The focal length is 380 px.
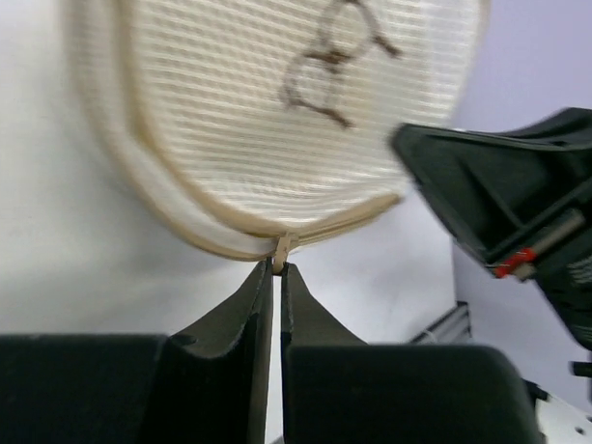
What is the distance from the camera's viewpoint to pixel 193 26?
0.147 meters

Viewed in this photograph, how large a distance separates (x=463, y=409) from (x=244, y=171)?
0.462ft

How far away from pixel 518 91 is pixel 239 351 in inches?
27.89

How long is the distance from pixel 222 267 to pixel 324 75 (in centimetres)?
16.8

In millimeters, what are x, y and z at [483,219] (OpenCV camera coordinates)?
(97, -1, 195)

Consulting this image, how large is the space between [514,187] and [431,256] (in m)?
0.427

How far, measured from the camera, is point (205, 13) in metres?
0.149

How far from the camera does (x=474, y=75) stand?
0.658m

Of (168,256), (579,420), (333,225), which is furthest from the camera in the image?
(579,420)

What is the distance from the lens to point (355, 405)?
1.16 inches

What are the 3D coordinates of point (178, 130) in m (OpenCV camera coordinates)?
(-0.045, -0.035, 0.143)

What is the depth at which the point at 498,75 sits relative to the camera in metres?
0.634

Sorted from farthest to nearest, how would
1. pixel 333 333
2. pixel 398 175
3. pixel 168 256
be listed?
pixel 168 256 → pixel 398 175 → pixel 333 333

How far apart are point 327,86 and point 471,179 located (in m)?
0.086

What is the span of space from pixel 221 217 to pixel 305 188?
4.7cm

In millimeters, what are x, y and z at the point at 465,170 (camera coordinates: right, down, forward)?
(86, -26, 191)

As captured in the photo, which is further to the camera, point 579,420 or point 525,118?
point 525,118

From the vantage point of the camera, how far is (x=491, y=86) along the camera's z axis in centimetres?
64.3

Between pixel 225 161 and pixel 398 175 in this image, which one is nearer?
pixel 225 161

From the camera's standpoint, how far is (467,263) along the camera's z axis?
2.289 feet

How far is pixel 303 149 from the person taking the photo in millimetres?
178

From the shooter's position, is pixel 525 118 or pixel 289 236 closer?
pixel 289 236

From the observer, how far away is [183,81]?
146 millimetres
